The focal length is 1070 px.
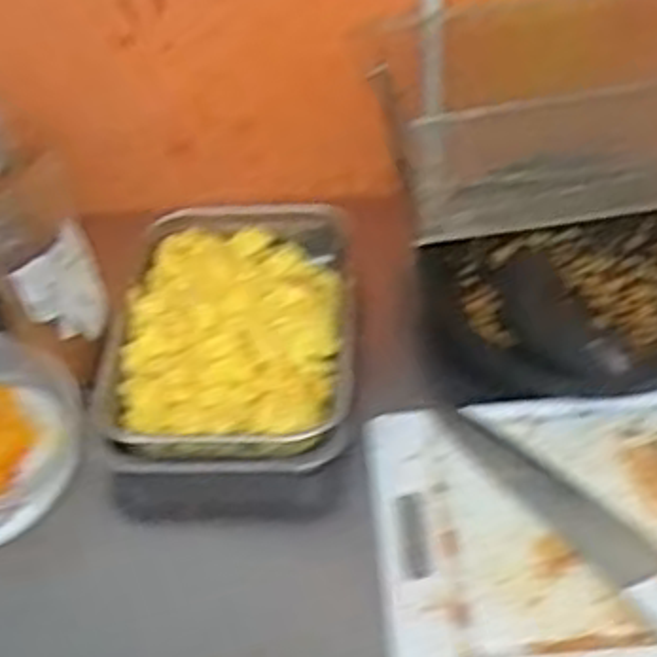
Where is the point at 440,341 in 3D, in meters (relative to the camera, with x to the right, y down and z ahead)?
(0.095, 0.012, 0.906)

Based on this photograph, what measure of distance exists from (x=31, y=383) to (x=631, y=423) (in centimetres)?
48.9

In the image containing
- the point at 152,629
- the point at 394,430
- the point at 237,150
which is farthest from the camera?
the point at 237,150

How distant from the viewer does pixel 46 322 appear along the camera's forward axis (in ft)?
2.840

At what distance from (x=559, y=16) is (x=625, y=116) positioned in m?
0.144

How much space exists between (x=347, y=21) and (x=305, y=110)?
98mm

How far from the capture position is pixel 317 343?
882mm

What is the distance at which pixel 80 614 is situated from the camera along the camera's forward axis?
0.786 m

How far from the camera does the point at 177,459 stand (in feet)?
2.721

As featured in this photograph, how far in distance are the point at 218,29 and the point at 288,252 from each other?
8.26 inches

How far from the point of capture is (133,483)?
0.842m

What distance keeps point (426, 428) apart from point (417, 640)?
186 mm

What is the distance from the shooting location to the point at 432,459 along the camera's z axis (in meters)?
0.835

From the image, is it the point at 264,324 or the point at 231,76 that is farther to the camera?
the point at 231,76

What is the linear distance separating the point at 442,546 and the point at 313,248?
0.327 metres

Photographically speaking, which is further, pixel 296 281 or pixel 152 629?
pixel 296 281

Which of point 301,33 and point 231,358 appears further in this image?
point 301,33

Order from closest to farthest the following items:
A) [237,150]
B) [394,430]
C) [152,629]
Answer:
[152,629], [394,430], [237,150]

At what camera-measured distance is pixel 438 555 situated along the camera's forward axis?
772 mm

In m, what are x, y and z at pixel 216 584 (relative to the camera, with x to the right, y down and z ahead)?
(-0.085, 0.193, 0.792)

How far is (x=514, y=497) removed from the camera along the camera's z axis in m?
0.807

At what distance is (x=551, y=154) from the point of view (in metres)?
0.898

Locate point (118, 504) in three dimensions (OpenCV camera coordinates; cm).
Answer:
(-16.9, 14.1, 84.6)
